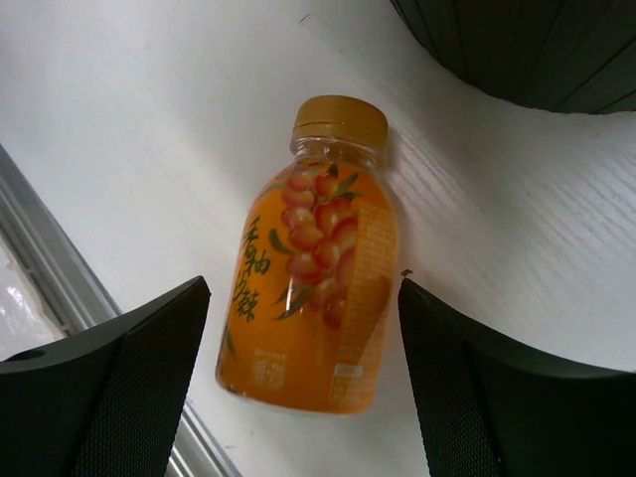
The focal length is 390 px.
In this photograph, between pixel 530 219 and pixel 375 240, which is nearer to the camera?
pixel 375 240

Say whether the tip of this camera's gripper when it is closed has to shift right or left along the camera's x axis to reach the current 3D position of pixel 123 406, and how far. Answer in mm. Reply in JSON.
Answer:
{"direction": "left", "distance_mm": 37}

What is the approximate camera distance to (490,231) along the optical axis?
166 millimetres

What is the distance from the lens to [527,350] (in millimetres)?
84

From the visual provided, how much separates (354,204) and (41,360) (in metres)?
0.098

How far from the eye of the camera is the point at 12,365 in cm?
6.9

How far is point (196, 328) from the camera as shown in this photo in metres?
0.137

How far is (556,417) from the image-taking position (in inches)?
2.07

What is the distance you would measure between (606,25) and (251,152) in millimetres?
157

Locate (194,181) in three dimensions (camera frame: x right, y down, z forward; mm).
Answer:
(-70, -36, 220)

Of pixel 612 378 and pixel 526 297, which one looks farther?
pixel 526 297

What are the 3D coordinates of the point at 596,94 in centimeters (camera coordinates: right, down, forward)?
(8.7, -4.7, 12.1)

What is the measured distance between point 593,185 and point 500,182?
3.4cm

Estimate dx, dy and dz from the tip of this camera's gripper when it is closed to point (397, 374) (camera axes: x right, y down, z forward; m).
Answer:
(0.044, 0.046, 0.037)

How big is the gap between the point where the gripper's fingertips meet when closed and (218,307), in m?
0.089

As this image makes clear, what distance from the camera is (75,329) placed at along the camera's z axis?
270mm

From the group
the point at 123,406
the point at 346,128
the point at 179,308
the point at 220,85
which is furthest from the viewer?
the point at 220,85

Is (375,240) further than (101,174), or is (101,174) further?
(101,174)

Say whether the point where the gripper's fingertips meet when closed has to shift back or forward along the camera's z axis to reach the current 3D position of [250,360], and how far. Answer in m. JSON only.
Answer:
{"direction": "back", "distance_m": 0.020}

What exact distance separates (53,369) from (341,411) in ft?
0.289

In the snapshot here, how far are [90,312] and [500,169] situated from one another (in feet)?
0.865

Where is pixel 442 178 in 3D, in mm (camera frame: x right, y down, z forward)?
(55, -29, 172)

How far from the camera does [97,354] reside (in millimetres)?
78

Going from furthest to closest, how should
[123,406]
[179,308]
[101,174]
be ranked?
[101,174], [179,308], [123,406]

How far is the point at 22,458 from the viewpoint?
6.1cm

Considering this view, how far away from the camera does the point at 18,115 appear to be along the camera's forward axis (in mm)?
268

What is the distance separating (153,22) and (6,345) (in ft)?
0.826
